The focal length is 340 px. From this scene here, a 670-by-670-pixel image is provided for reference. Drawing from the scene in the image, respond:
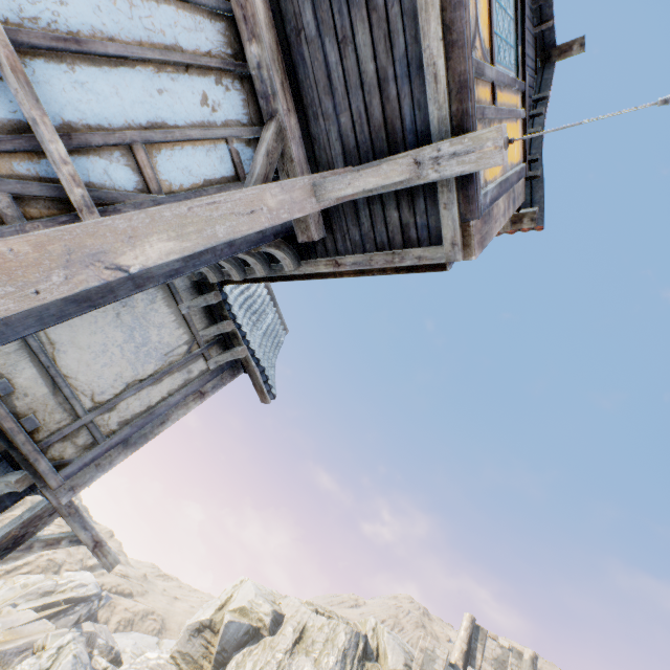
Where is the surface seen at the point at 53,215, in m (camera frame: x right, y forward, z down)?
(-1.75, 2.09, -0.75)

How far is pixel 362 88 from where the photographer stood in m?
2.82

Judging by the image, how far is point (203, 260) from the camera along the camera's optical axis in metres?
2.88

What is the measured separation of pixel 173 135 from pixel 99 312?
2824 millimetres

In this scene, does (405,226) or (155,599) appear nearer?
(405,226)

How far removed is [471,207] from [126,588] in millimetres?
66885

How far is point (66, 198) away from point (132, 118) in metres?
0.79

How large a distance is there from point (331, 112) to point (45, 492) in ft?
17.1

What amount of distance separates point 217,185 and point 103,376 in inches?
121

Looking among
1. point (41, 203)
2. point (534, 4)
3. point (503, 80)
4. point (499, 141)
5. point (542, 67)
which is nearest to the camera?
point (41, 203)

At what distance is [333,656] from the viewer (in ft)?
82.0

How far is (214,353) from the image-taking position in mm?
5656

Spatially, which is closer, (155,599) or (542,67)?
(542,67)

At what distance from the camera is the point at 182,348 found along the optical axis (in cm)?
523

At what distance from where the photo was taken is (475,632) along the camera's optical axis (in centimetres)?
2886

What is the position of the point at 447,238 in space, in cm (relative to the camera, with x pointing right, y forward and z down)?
(100, 296, -86)

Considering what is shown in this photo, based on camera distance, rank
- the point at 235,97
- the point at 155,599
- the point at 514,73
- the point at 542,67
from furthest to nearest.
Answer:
1. the point at 155,599
2. the point at 542,67
3. the point at 514,73
4. the point at 235,97

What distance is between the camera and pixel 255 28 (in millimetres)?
2854

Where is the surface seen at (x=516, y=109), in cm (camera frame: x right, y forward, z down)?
(218, 402, -271)

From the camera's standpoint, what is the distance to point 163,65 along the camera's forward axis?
8.46 ft

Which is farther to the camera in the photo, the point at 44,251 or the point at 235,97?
the point at 235,97

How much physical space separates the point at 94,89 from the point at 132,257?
1.58 meters

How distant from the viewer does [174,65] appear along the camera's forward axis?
2.63 meters
